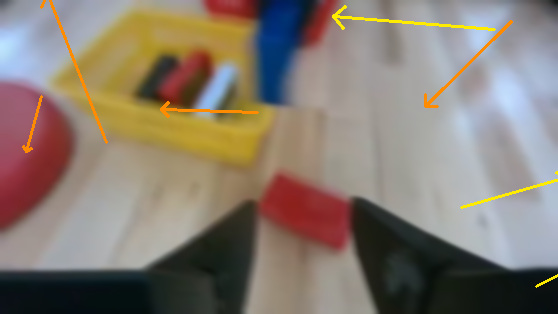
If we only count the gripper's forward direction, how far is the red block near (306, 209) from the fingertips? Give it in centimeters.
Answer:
7.1 centimetres forward.
